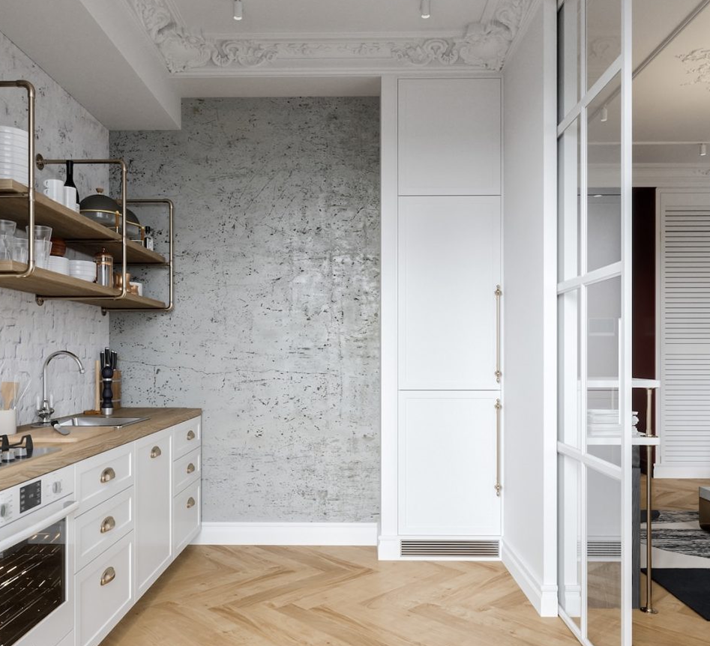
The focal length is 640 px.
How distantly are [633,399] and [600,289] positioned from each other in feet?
11.3

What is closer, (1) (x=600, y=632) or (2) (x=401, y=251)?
(1) (x=600, y=632)

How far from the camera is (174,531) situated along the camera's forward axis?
125 inches

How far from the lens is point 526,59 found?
10.1ft

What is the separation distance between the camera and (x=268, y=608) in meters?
2.84

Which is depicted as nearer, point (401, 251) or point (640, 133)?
point (401, 251)

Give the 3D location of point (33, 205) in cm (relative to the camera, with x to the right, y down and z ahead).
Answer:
(-108, -39, 212)

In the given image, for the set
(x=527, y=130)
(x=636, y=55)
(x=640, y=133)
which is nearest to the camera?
(x=527, y=130)

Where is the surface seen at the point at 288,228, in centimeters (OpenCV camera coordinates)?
(-40, -57, 382)

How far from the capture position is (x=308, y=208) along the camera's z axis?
12.5ft

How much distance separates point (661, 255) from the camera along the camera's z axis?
582cm

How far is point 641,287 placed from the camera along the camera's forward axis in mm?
5826

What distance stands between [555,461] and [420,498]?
39.3 inches

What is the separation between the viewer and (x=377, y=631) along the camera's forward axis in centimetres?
261

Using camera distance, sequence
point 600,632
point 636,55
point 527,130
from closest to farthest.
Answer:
point 600,632 < point 527,130 < point 636,55

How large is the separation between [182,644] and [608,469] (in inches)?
68.8

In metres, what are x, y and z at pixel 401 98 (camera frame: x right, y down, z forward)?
(0.26, -1.26, 3.58)

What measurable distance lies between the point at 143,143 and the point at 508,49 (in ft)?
7.16

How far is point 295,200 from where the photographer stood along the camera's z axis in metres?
3.82

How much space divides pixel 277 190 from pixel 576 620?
8.94 ft

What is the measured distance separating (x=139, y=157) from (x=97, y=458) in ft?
7.31

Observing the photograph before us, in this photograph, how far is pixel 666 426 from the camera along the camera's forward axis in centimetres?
578

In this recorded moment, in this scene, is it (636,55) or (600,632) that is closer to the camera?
(600,632)
